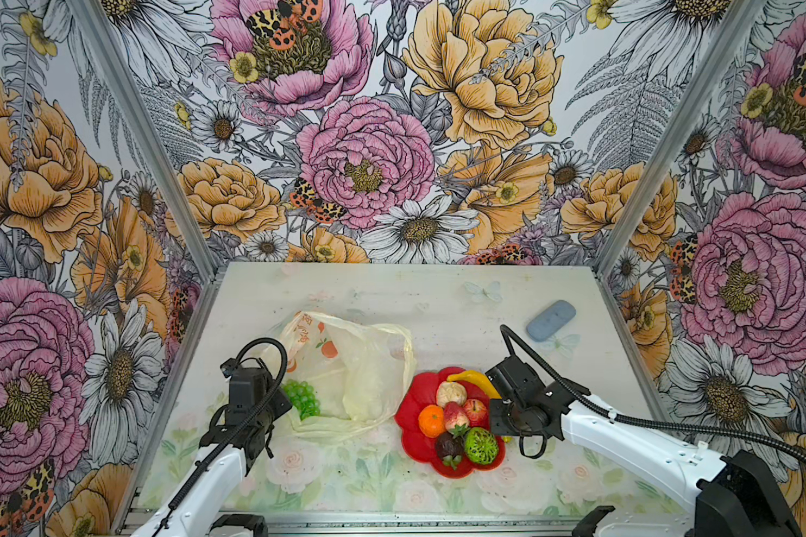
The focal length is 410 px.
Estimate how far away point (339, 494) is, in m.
0.83
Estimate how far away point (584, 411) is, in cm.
56.7
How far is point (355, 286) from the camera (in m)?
1.20
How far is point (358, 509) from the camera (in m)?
0.82
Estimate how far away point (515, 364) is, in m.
0.68
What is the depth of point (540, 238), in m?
1.20
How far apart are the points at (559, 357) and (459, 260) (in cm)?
41.0
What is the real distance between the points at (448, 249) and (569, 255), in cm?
37.3
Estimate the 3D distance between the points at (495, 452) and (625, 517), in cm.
24.8
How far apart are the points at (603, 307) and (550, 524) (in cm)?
61.6
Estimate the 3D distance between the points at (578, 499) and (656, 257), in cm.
62.8
